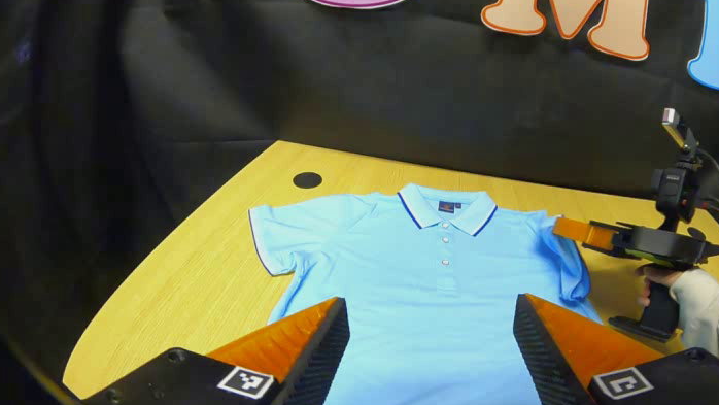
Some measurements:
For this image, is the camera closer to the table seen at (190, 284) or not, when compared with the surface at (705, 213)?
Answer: Yes
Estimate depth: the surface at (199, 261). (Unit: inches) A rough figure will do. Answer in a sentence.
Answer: The distance between the lens and the surface at (199, 261) is 16 in.
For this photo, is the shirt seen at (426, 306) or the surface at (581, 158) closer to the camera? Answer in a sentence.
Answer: Measured from the camera, the closer of the shirt seen at (426, 306) and the surface at (581, 158) is the shirt seen at (426, 306).
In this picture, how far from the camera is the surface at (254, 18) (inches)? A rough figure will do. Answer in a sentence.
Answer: From where the picture was taken, the surface at (254, 18) is about 21 in away.
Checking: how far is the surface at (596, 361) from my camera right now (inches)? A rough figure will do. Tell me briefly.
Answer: The surface at (596, 361) sits 3 in from the camera.
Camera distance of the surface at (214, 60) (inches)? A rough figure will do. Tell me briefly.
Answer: The scene depth at the surface at (214, 60) is 23 in.
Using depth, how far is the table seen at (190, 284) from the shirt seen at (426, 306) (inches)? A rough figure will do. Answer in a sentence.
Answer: In the real scene, the table seen at (190, 284) and the shirt seen at (426, 306) are separated by 11 in, point to point.
